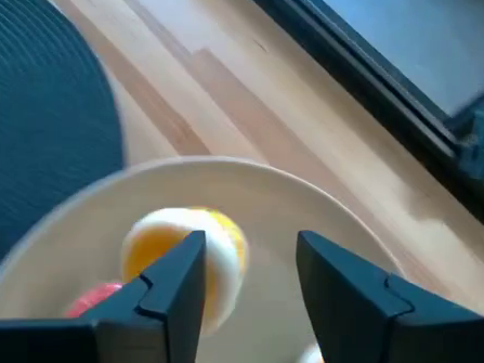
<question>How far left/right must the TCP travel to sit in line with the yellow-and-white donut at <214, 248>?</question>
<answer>14 millimetres to the left.</answer>
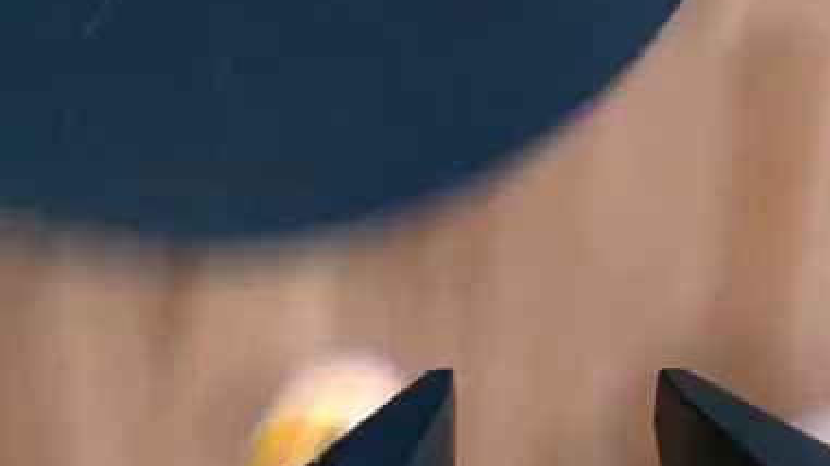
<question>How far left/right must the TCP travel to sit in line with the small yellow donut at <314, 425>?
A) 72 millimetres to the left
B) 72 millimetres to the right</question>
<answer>A</answer>
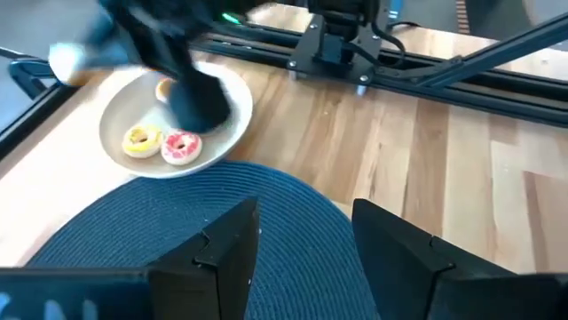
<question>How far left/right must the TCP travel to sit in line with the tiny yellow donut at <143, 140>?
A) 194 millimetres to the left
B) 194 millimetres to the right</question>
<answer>A</answer>
